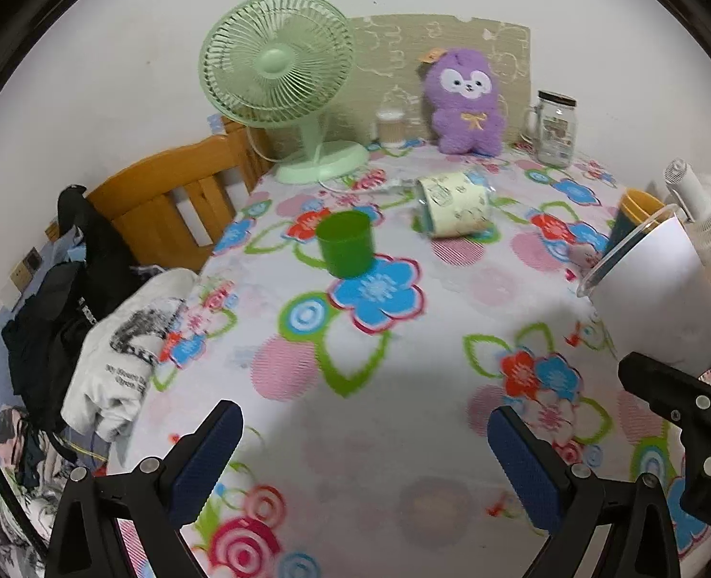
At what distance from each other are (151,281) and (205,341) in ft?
1.441

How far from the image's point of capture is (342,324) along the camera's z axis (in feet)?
0.788

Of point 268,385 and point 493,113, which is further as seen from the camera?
point 493,113

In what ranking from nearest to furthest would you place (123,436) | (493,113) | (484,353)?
(484,353)
(123,436)
(493,113)

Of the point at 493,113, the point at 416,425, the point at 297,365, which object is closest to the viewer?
the point at 416,425

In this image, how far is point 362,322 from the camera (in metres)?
0.239

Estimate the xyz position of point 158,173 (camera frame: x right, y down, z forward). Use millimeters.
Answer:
(-476, -294, 560)

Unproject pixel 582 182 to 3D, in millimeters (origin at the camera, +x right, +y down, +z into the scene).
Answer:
(390, -198, 376)

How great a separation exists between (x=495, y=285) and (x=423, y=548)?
0.709ft

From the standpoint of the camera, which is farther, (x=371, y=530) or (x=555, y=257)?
(x=555, y=257)

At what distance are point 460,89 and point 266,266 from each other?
1.426 feet

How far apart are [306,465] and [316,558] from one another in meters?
0.063

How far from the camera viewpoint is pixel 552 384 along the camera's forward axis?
0.168 m

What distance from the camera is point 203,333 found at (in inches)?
10.29

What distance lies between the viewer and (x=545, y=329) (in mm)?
201

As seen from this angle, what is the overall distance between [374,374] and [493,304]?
116mm

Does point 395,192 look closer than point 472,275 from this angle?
No

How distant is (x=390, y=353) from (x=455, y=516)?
12.4 centimetres

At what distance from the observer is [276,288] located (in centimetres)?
28.7

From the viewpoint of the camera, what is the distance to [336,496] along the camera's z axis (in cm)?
14.5

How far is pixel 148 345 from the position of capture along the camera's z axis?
0.381m

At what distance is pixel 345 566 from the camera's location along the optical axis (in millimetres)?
111

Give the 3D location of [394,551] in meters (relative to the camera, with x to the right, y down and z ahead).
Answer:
(0.021, 0.145, 0.115)
